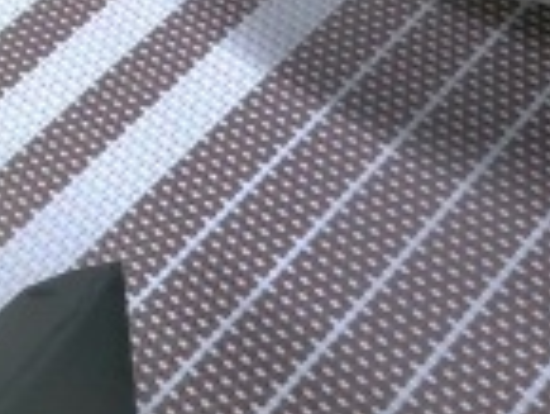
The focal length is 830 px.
As far as I can tell, pixel (430, 389) is 10.6 centimetres from the camera.
As far as I can tell, the mat near (411, 184) is 12.1 centimetres from the camera.
As far as I can tell, pixel (130, 404) is 11.0 centimetres from the camera.
As far as I can tell, pixel (81, 195) is 13.2 centimetres from the camera.
As far as I can tell, pixel (5, 39) is 15.1 centimetres from the camera.
As far as I can tell, pixel (271, 366) is 11.2 centimetres from the camera.
